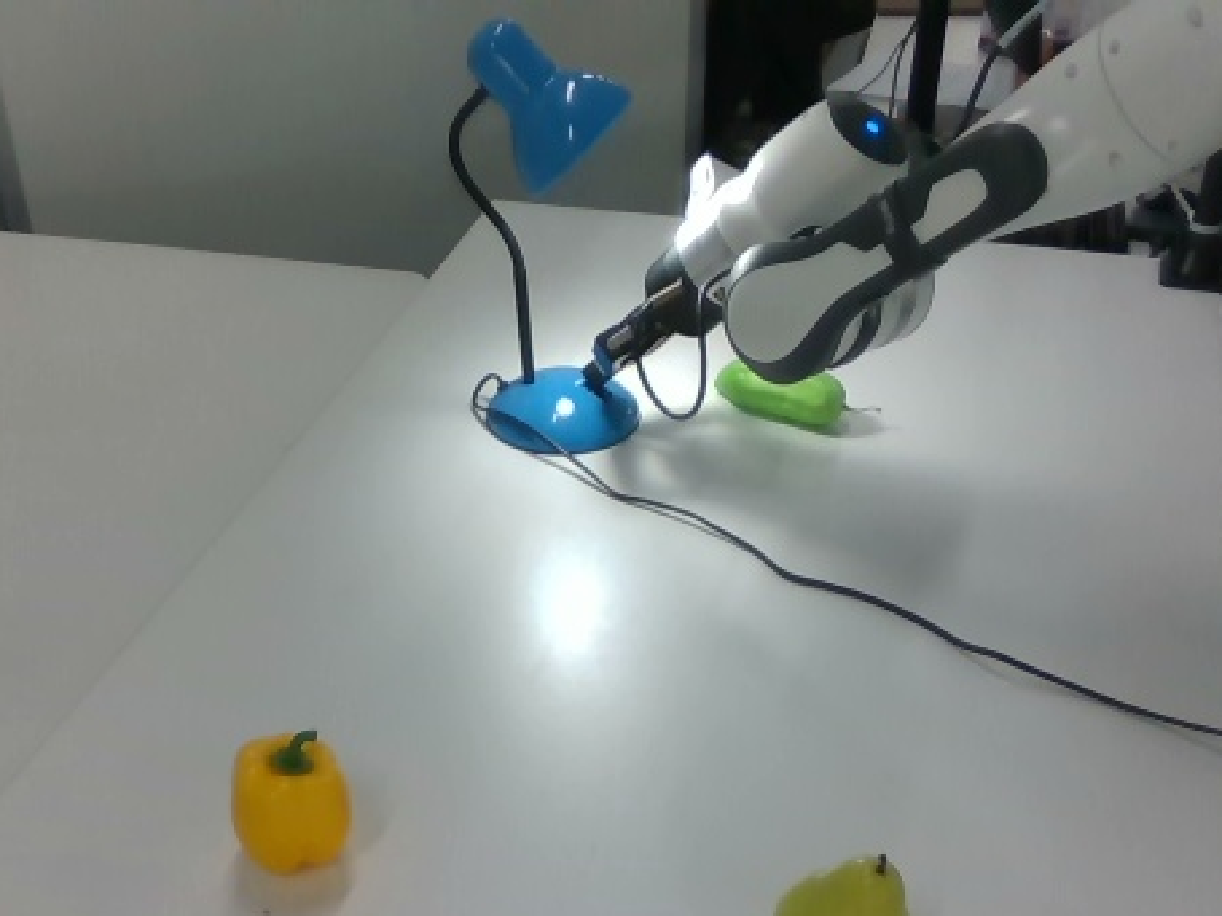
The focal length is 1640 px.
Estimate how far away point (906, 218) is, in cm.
109.0
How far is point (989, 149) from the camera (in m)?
1.049
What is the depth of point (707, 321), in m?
1.346
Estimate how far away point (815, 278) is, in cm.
113.9
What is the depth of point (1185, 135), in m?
1.009
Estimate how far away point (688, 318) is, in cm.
134.3
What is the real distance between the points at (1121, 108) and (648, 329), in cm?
44.1
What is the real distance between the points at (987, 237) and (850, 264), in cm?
9.1
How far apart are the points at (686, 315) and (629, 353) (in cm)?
8.8
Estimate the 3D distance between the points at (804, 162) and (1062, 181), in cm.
21.3
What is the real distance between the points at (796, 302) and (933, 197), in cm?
11.8
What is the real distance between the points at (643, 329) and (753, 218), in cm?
15.3
